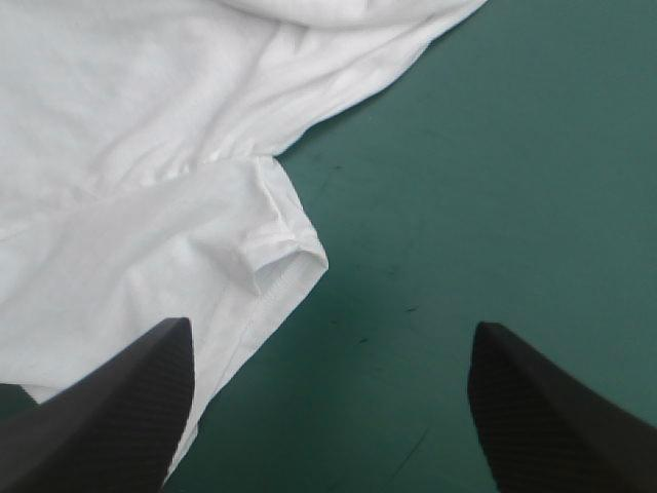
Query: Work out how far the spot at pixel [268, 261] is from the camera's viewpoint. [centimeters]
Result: 27.4cm.
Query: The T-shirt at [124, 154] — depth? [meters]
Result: 0.278m.
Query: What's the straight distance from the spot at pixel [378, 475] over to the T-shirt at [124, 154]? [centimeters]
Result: 21.9cm.
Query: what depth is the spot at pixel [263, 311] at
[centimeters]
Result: 27.2cm.
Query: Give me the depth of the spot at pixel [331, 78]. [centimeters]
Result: 28.7cm.
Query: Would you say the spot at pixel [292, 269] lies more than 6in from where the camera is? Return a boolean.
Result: True
